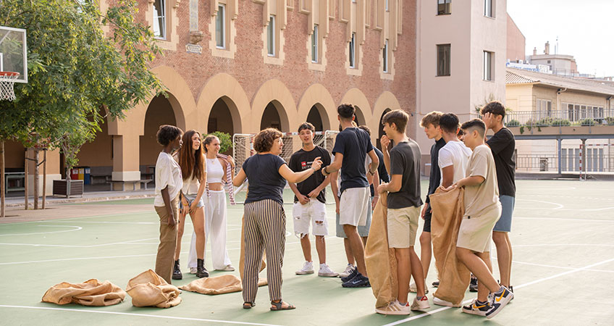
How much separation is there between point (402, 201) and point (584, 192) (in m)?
23.1

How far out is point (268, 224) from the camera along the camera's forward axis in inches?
293

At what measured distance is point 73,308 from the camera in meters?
7.56

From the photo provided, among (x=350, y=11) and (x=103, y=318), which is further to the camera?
(x=350, y=11)

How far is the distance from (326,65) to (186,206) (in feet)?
89.2

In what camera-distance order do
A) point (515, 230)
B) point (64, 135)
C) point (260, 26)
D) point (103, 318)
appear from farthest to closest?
point (260, 26)
point (64, 135)
point (515, 230)
point (103, 318)

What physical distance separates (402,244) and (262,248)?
1591 mm

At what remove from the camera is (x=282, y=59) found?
108 ft

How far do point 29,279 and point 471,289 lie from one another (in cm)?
593

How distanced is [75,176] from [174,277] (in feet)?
75.9

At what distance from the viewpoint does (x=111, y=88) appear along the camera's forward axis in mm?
19750

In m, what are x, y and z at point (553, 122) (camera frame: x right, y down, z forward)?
(15.23, -2.48, 41.41)

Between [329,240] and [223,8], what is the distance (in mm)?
19640

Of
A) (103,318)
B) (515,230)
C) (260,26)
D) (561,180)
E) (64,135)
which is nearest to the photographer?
(103,318)

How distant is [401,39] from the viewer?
41.8 m

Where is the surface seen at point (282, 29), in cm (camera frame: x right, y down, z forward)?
(-118, -652, 3272)

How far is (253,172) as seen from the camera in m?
7.55

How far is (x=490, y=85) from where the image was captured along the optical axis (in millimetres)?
43812

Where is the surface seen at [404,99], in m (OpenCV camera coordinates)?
(6.15, -4.00, 42.34)

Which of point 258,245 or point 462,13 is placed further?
point 462,13

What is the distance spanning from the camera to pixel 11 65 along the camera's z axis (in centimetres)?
1516

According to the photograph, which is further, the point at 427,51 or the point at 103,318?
the point at 427,51

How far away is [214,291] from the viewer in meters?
8.31
